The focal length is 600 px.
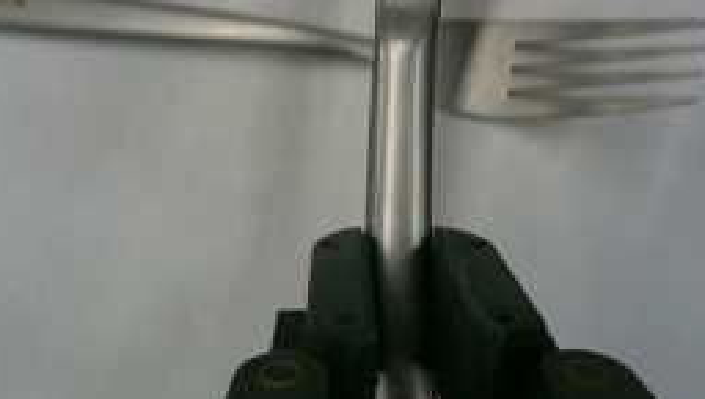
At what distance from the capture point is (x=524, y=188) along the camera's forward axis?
14.8 centimetres

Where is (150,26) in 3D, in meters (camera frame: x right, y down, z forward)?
(-0.050, -0.043, 0.150)

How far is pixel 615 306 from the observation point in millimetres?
147

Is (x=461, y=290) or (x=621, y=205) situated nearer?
(x=461, y=290)

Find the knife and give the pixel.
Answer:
(403, 155)

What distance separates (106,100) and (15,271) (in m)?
0.05

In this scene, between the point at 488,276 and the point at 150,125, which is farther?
the point at 150,125

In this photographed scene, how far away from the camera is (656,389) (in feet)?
0.48

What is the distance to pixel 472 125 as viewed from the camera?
0.15 metres

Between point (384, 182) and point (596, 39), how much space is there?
0.09 m

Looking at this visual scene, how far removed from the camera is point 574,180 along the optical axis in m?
0.15

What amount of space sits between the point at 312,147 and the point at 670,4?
0.311 ft

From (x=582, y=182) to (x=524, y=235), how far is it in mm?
19

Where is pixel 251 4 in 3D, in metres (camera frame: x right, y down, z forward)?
(-0.025, -0.048, 0.152)

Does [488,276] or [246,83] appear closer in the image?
[488,276]

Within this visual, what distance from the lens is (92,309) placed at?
149mm

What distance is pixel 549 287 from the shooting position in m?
0.15

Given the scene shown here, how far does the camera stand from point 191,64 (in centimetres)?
15.1
